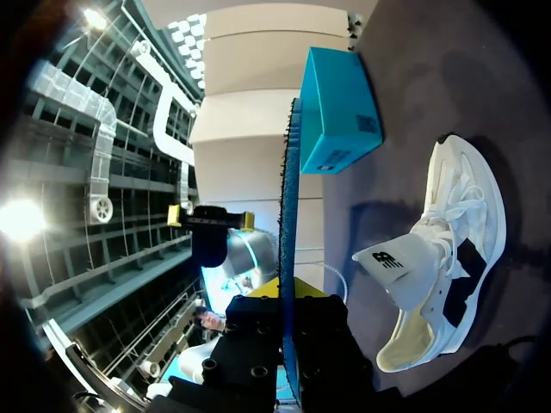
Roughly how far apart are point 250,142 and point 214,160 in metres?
0.409

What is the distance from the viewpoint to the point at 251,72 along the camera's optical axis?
5.155ft

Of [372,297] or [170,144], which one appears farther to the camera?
[170,144]

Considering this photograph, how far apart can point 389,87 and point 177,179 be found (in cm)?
723.9

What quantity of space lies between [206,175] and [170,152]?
437.0 centimetres

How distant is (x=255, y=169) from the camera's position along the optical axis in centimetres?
176.7

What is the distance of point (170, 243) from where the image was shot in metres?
5.859

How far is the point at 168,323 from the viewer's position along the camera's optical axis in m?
4.678

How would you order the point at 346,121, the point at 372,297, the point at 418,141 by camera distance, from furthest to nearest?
the point at 372,297
the point at 346,121
the point at 418,141

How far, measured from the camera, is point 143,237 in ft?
14.873

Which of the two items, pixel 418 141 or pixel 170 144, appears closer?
pixel 418 141

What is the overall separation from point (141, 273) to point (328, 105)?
6.392 m

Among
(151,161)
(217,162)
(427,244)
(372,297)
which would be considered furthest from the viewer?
(151,161)

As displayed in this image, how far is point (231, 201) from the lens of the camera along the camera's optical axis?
1931 mm

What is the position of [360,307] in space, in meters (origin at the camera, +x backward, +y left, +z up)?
(-0.464, -0.221, -0.291)

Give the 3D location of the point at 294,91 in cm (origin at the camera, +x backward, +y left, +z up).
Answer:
(-178.4, -7.7, 140.5)

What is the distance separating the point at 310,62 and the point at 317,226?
1.759m

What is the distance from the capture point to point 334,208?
73.8 centimetres

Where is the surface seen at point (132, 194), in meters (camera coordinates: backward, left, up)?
(-3.909, 4.613, 0.504)

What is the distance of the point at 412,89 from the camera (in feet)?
0.671

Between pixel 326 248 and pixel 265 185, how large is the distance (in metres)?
1.170

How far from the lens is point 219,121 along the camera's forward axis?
1.600 m

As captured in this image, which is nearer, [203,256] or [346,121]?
[203,256]
